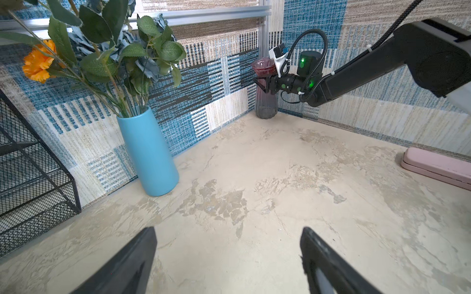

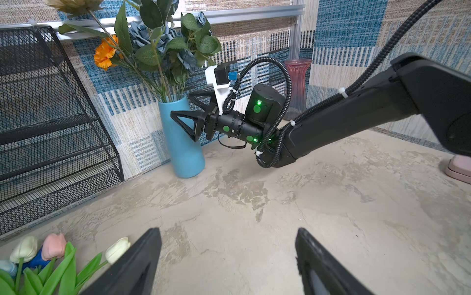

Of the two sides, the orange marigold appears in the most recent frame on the left.
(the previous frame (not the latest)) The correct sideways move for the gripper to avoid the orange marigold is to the right.
